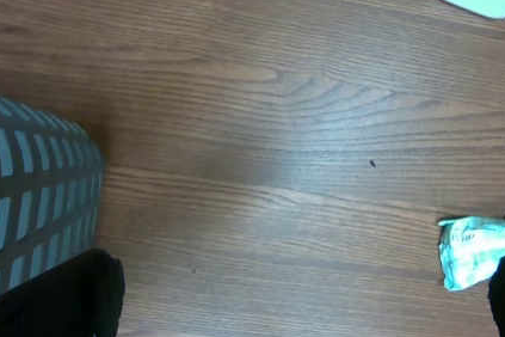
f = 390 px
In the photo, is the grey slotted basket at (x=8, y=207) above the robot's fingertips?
Yes.
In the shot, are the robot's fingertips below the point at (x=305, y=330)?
No.
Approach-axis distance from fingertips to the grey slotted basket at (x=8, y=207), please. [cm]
About 8.5 cm, forward only.
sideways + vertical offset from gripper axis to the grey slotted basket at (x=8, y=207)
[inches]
The gripper should go 5.7 in left and 1.7 in down.
